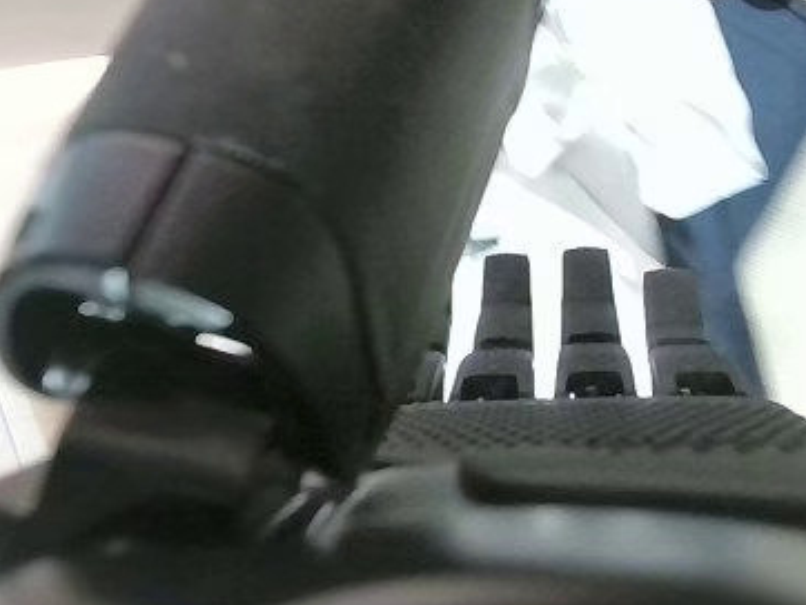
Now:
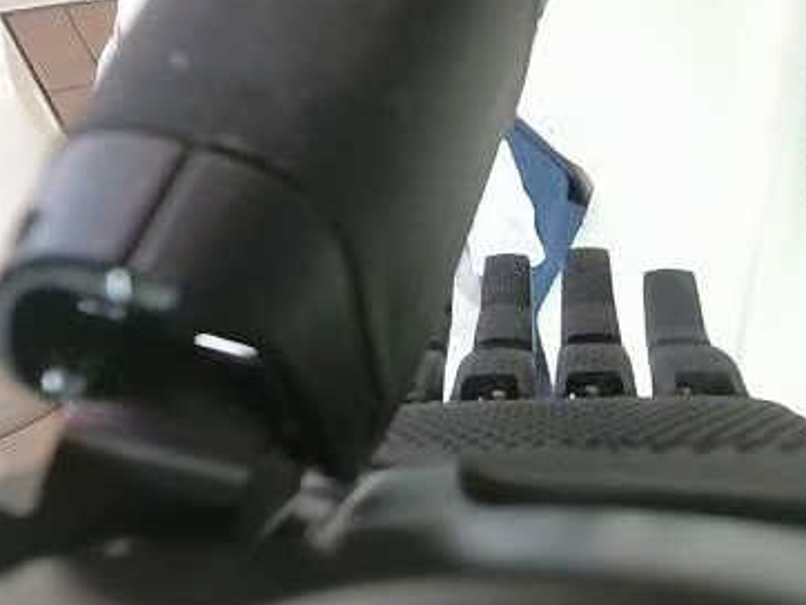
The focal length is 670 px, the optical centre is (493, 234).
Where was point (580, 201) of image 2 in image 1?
out of view
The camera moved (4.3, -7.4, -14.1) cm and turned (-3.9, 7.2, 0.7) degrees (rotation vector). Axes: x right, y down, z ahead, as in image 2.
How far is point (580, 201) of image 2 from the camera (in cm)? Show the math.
Match in image 1: out of view, so can't triangulate
Depth ≈ 44.1 cm
